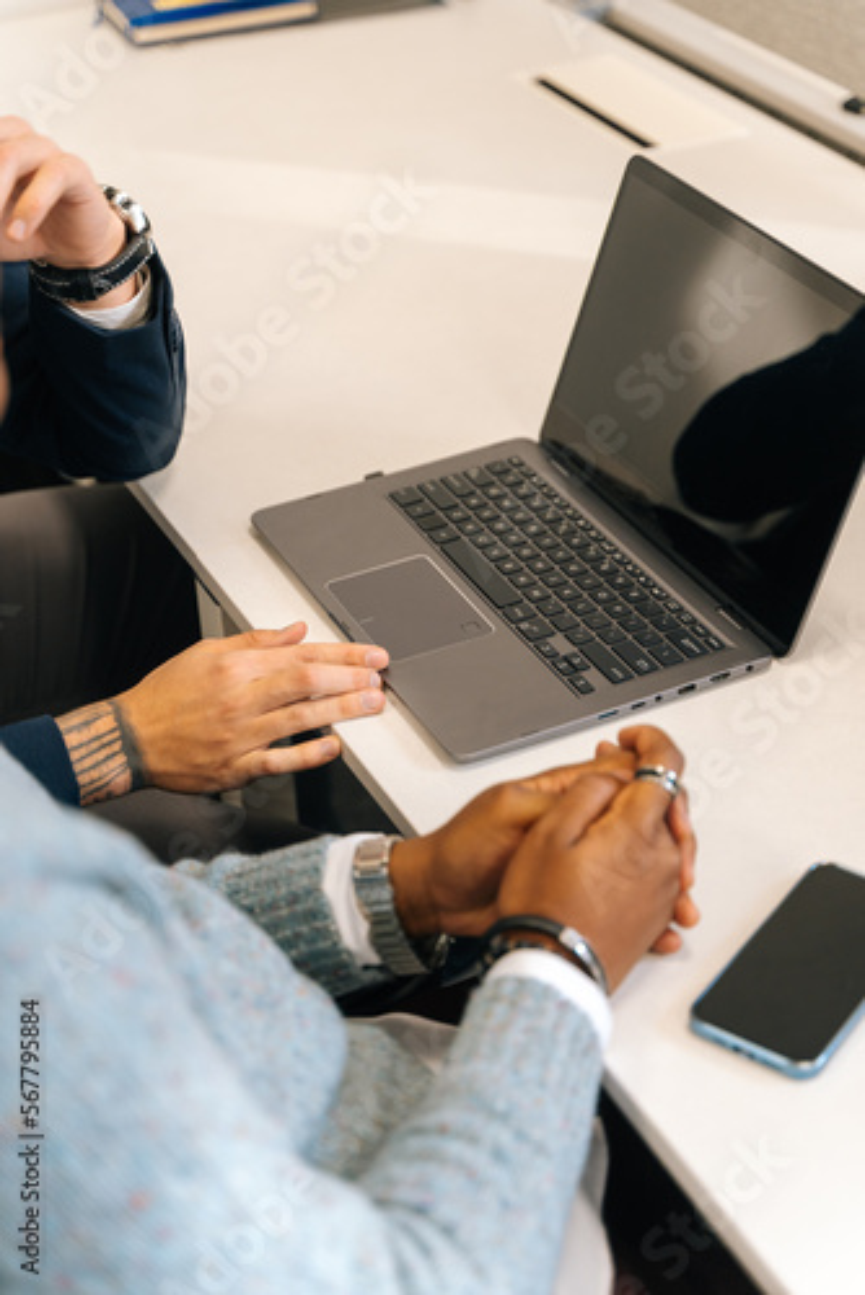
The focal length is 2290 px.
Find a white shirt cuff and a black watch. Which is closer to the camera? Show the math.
White shirt cuff: pixel (348, 897), depth ≈ 119.2 cm
Black watch: pixel (104, 273), depth ≈ 146.4 cm
Comparison: 119.2 < 146.4
Closer: white shirt cuff
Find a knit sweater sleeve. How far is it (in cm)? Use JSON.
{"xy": [291, 910], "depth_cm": 119.1}
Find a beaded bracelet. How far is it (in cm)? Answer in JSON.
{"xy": [542, 928], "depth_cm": 110.3}
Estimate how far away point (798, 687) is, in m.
1.314
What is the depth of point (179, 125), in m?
1.939
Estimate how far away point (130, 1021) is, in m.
0.957
